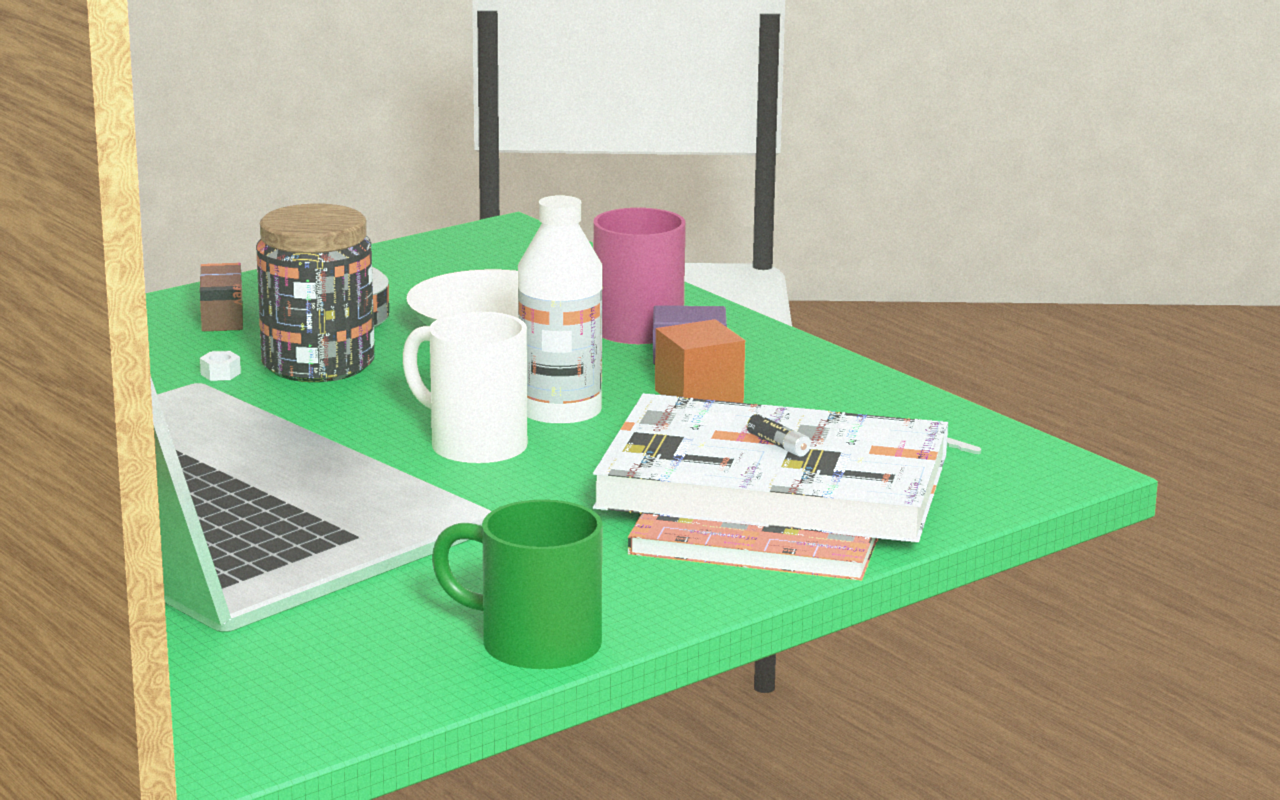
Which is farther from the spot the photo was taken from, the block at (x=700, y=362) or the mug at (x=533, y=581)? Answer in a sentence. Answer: Of the pair the block at (x=700, y=362) and the mug at (x=533, y=581), the one farther out is the block.
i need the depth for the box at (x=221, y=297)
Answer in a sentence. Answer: In this image, the depth of the box at (x=221, y=297) is roughly 207 centimetres.
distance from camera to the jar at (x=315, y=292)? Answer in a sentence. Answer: The image puts the jar at (x=315, y=292) at a depth of 195 centimetres.
